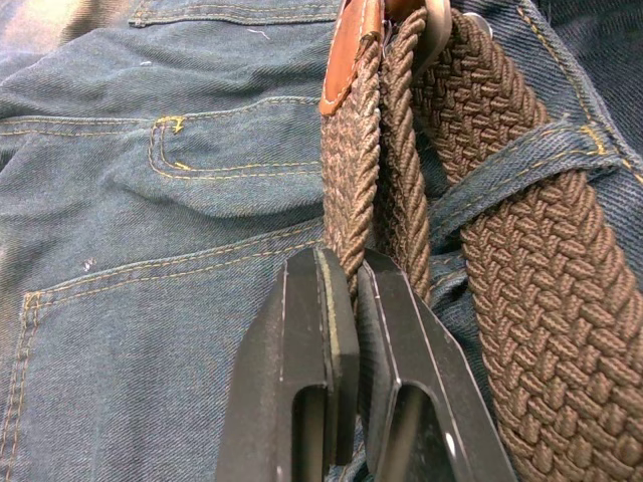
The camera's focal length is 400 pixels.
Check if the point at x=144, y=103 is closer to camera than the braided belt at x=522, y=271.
no

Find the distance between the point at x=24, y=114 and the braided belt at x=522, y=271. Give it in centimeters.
28.3 centimeters

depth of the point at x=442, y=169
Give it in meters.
0.124 meters

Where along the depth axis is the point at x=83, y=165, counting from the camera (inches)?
8.8 inches

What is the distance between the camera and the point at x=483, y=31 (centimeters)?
11.0 centimeters

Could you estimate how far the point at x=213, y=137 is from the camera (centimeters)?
19.7 centimeters

